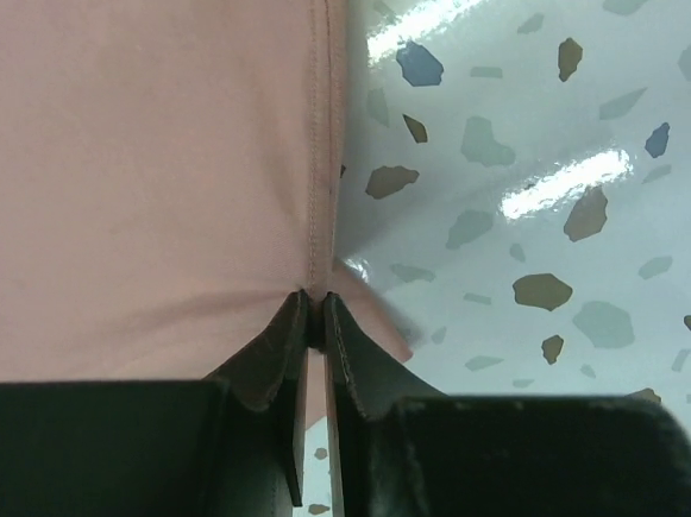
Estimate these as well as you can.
gripper lateral delta to the hem at 322,169 = right 0.2 centimeters
approach-axis distance from fingertips to the hem at 322,169 = 4.5 centimeters
